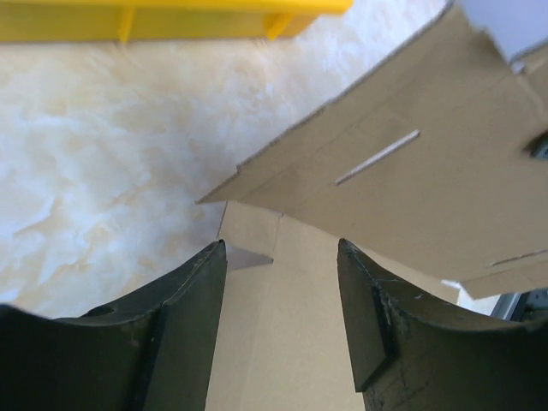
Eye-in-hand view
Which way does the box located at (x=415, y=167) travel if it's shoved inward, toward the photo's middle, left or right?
left
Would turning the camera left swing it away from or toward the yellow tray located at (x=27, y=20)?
toward
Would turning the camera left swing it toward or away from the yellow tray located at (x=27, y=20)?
toward
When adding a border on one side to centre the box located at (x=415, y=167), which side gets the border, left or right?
right
